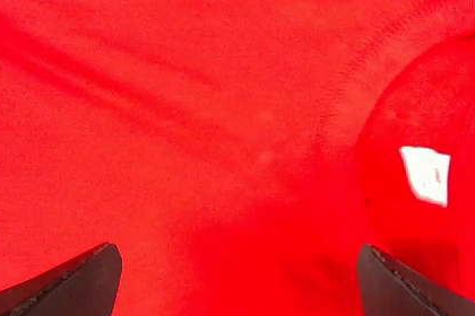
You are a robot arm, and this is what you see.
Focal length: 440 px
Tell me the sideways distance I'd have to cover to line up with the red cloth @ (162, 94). 4.9 centimeters left
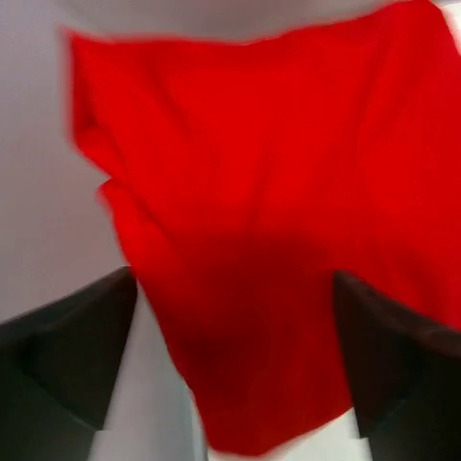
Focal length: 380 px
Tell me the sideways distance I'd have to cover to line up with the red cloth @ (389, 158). 8.3 centimeters right
